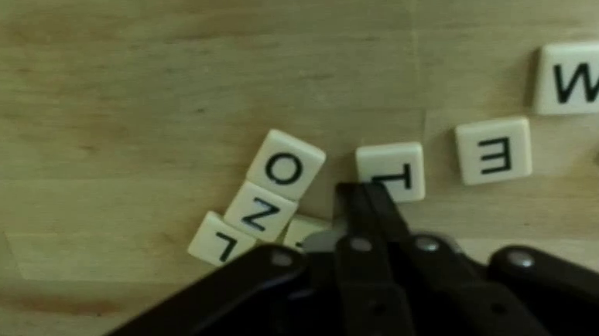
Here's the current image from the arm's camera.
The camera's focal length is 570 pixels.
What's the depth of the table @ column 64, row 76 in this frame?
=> 16.3 centimeters.
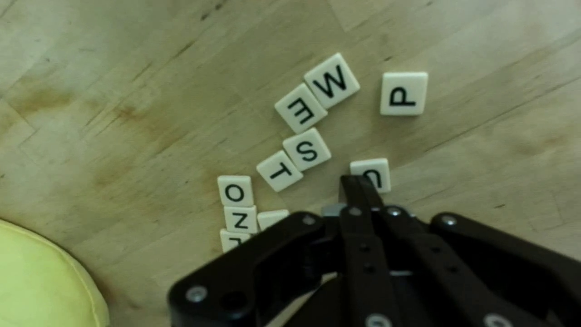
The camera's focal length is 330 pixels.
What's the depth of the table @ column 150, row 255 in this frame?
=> 22.8 centimeters.
